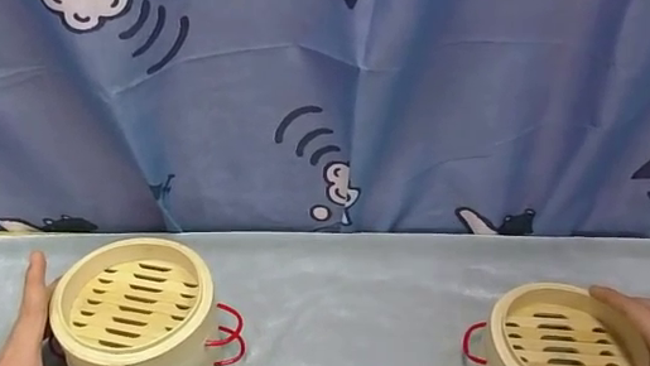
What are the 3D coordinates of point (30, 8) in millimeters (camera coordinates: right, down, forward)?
(-237, -155, 453)

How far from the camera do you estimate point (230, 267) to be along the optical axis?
2.106 feet

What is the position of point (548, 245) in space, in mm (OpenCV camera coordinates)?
(236, 72, 684)

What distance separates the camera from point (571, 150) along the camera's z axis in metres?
0.606

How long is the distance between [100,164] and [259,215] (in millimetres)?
187

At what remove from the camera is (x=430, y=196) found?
663 millimetres

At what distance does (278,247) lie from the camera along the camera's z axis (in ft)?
2.167

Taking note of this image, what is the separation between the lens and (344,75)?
0.570 metres

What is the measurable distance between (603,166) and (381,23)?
30.4 centimetres

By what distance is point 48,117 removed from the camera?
1.802ft

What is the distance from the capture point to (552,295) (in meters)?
0.581

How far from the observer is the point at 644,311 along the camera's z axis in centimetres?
52.4

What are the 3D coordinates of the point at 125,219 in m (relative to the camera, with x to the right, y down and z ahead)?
(-0.223, 0.045, 0.663)

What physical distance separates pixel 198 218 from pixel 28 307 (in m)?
0.240

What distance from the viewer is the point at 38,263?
0.466m
